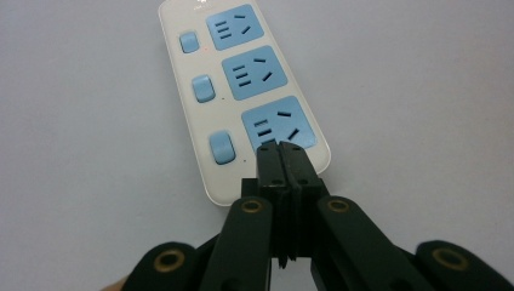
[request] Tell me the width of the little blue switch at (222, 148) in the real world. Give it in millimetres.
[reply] That'd be about 12 millimetres.
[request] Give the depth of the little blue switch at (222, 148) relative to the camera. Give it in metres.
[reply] The camera is 0.146 metres from the little blue switch at (222, 148).
